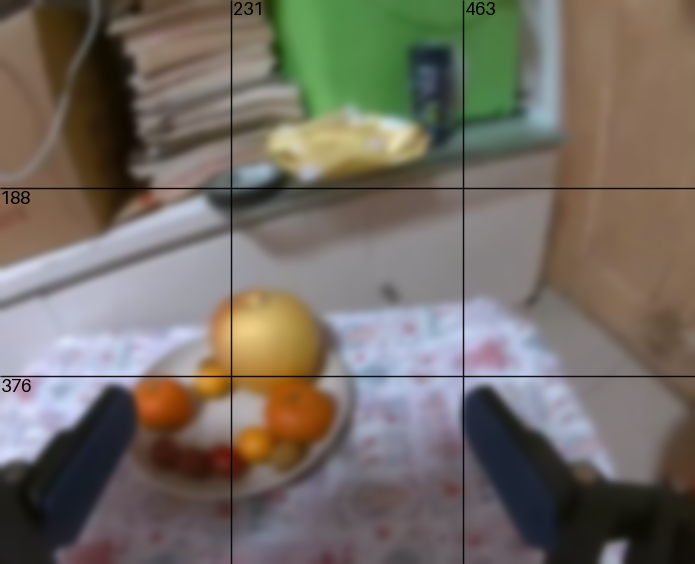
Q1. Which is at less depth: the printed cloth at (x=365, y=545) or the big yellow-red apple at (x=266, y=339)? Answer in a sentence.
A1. In this photo, of the printed cloth at (x=365, y=545) and the big yellow-red apple at (x=266, y=339), the one closer to the camera is the printed cloth.

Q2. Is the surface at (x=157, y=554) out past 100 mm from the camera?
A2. Yes

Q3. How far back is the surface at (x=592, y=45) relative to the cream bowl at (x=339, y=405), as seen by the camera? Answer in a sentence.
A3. Measured from the camera, the surface at (x=592, y=45) sits behind the cream bowl at (x=339, y=405) by 281 mm.

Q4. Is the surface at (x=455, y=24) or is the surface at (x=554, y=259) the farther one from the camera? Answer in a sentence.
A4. Of the surface at (x=455, y=24) and the surface at (x=554, y=259), the more remote from the camera is the surface at (x=554, y=259).

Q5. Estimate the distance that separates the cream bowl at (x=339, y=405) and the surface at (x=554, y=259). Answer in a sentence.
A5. The straight-line distance between the cream bowl at (x=339, y=405) and the surface at (x=554, y=259) is 844 mm.

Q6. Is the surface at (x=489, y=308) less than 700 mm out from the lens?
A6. Yes

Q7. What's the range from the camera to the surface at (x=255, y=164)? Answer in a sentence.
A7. The surface at (x=255, y=164) appears at a camera distance of 440 mm.

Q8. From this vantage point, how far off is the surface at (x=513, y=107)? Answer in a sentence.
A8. The range from the camera to the surface at (x=513, y=107) is 612 mm.

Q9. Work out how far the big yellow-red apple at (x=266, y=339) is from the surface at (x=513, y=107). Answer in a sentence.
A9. The Euclidean distance from the big yellow-red apple at (x=266, y=339) to the surface at (x=513, y=107) measures 603 mm.

